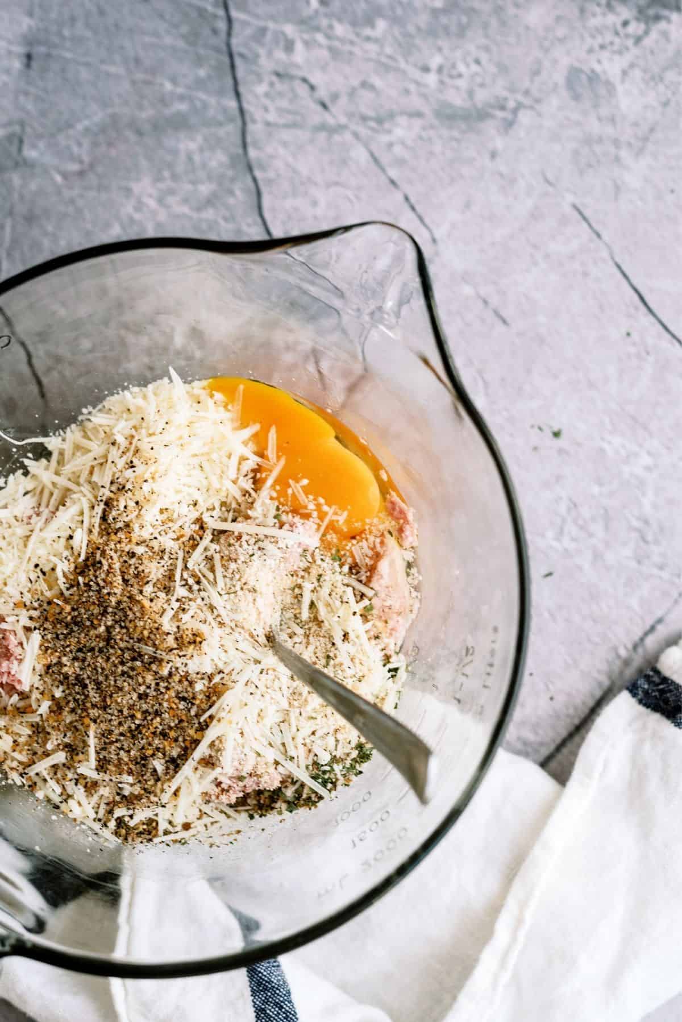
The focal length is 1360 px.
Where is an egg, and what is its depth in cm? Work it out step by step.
Pixel: (308, 454)
Endpoints: (230, 376), (371, 517)
Apparent span = sqrt((371 - 230)^2 + (517 - 376)^2) = 199 px
Real span ≈ 5.8 cm
Depth = focal length * real span / apparent span = 1360 * 5.8 / 199 = 39.6 cm
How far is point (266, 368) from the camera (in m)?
0.423
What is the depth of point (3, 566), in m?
0.379
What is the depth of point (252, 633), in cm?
37.5
